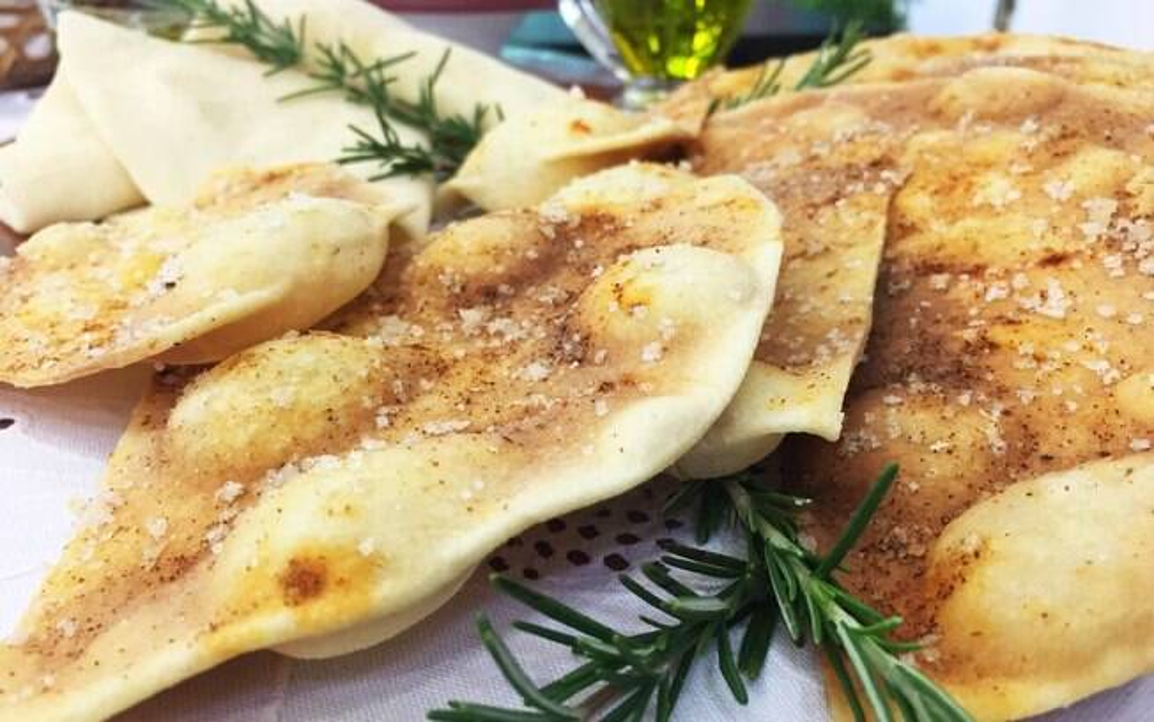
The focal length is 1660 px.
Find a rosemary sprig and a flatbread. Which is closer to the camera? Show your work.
Rosemary sprig: pixel (399, 110), depth: about 56.1 cm
Flatbread: pixel (822, 252), depth: about 42.2 cm
Depths: 42.2 < 56.1
Answer: flatbread
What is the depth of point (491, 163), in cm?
49.8
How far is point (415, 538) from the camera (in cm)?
34.8
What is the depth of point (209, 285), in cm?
40.2
